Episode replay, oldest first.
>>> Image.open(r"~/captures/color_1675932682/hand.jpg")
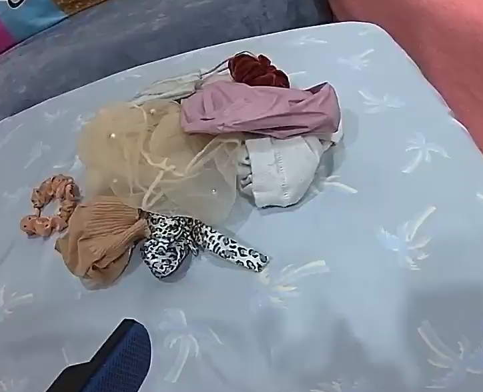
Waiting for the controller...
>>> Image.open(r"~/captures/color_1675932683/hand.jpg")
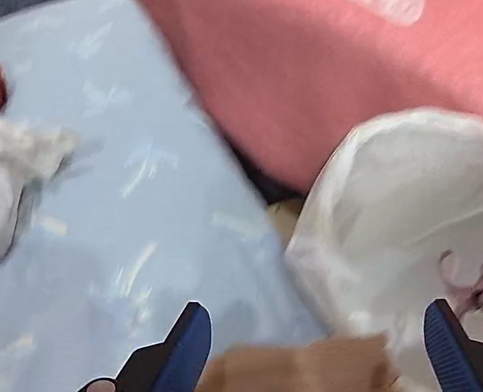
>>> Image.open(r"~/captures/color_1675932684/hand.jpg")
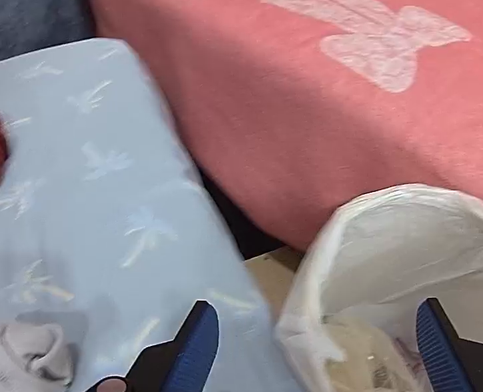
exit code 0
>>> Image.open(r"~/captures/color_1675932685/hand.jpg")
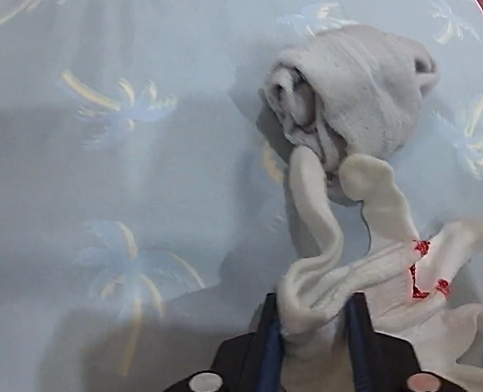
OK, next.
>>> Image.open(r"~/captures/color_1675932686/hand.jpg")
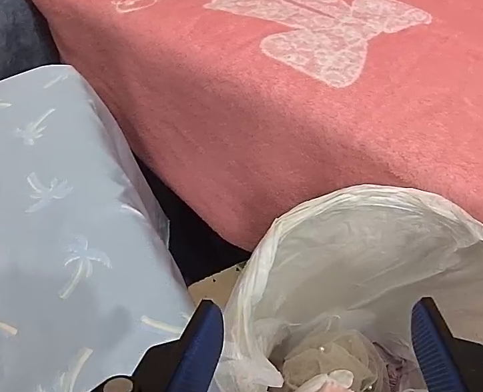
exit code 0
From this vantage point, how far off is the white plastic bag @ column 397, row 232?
33.8 centimetres
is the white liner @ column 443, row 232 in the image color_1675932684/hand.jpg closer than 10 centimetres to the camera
no
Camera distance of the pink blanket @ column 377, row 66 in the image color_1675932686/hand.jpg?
39.6 centimetres
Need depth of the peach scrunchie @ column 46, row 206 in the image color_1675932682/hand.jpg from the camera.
40.0 centimetres
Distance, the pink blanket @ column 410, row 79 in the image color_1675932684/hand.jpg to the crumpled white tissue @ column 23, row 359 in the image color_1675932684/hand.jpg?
42.0 centimetres
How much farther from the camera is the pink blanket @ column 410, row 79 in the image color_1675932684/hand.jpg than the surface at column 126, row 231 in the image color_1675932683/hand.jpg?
15.1 centimetres
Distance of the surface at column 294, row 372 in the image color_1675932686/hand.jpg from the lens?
37.7 centimetres
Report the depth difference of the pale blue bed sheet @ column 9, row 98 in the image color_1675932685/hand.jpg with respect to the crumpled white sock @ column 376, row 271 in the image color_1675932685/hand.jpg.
2.7 centimetres
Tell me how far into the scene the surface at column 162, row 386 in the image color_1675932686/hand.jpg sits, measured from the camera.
8.3 centimetres
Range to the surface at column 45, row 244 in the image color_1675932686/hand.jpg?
29.3 centimetres
